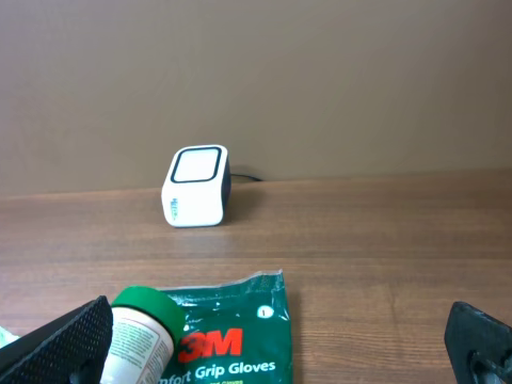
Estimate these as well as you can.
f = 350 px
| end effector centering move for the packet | left 0.039 m, down 0.171 m |
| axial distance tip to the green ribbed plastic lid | 0.146 m |
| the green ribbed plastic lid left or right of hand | left |
